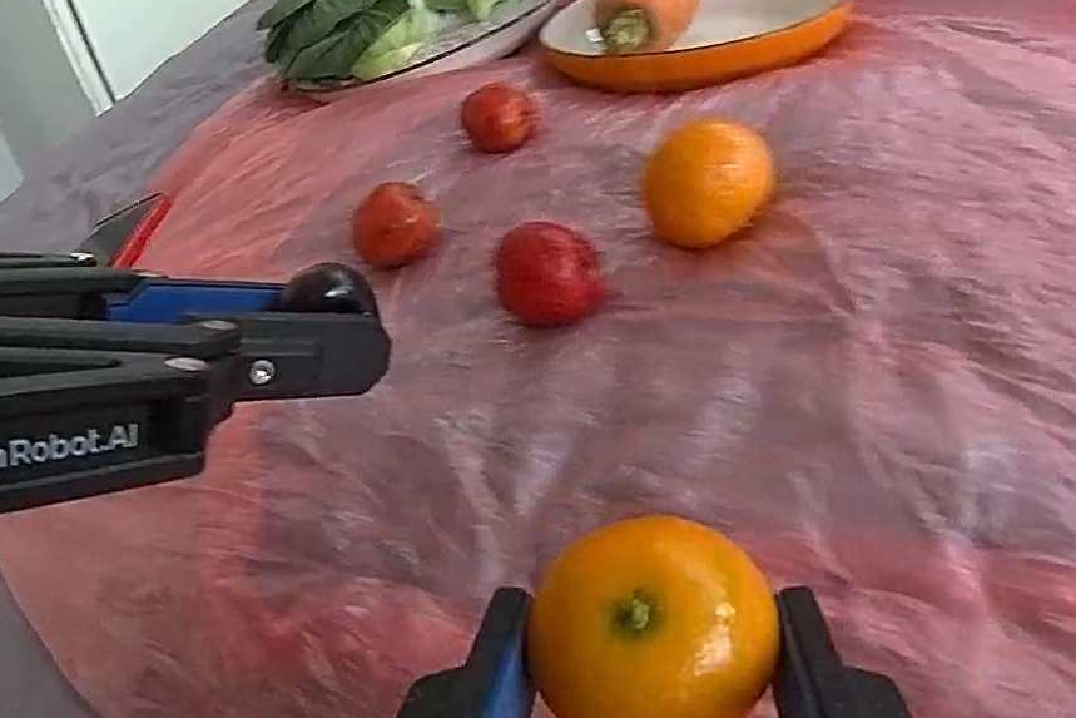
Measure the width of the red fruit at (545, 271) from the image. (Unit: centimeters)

3.2cm or so.

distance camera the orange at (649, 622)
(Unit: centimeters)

9.6cm or so.

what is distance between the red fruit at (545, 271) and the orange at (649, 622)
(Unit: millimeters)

Somewhere around 150mm.

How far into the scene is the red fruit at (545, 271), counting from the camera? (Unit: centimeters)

I'd say 22.6cm.

